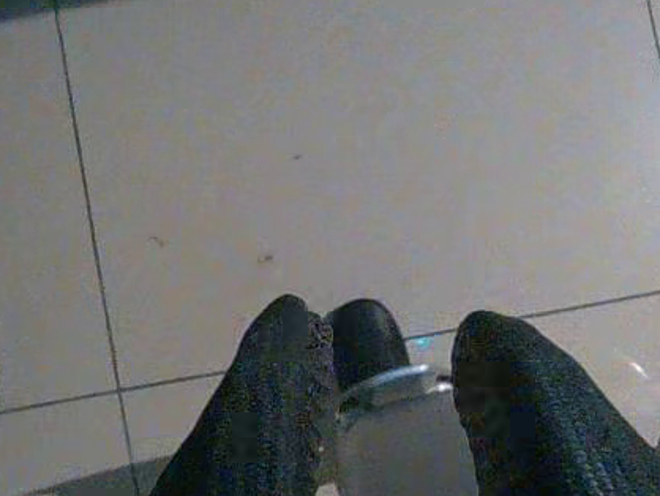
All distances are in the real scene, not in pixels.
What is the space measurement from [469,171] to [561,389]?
1.865ft

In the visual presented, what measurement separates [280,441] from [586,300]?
1.978 feet

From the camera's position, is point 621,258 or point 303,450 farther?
point 621,258

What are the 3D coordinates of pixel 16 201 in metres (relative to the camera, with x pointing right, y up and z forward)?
(-0.305, 0.044, 0.620)

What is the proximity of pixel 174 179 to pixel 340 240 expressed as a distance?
0.566ft

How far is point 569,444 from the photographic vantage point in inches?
2.58

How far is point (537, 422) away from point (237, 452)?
3.3cm

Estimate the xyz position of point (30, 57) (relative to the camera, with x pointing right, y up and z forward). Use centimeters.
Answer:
(-29.4, 18.6, 63.5)

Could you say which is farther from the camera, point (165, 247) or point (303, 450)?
point (165, 247)

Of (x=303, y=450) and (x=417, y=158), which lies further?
(x=417, y=158)

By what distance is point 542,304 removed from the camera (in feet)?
2.014

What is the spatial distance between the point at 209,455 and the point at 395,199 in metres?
0.566

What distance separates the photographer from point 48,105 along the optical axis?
2.073 ft

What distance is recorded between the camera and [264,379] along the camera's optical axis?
0.245 feet

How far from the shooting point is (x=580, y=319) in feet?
2.009

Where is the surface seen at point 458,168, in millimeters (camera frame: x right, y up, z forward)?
(125, 76, 624)

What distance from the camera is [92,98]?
2.075 ft

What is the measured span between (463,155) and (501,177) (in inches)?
1.69

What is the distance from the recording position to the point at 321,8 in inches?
25.15

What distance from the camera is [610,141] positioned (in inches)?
24.69

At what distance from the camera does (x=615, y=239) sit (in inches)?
24.35
